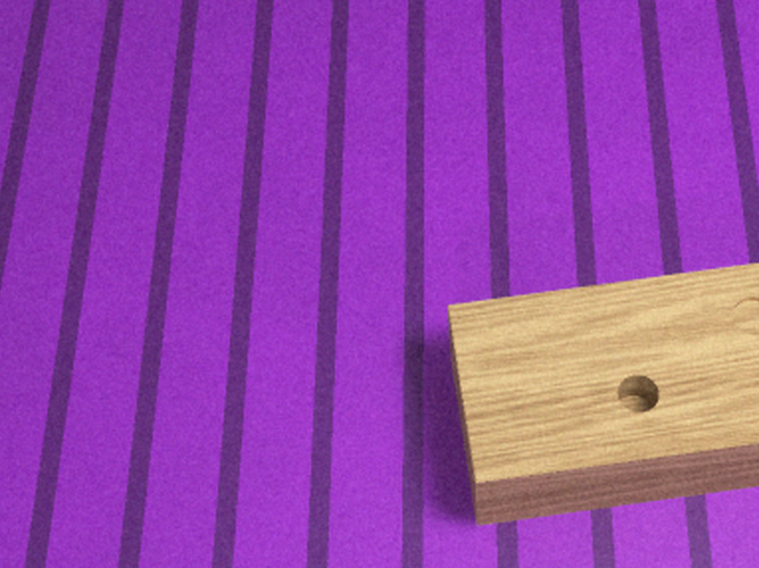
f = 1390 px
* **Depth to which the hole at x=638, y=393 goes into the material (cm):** 2.3 cm
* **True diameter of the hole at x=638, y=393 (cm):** 1.8 cm
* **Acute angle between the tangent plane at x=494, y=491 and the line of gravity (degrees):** 0°
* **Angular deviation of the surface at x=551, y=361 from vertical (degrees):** 90°
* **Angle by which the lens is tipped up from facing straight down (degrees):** 29°
